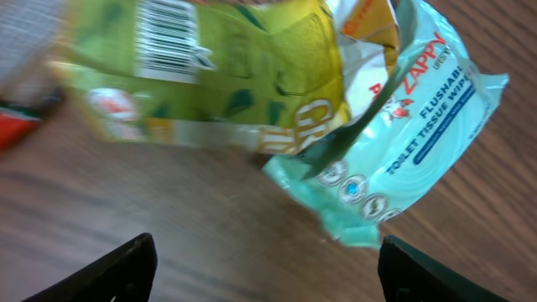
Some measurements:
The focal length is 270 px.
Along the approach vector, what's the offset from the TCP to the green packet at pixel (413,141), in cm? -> 4.0 cm
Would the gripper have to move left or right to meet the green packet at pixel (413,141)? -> right
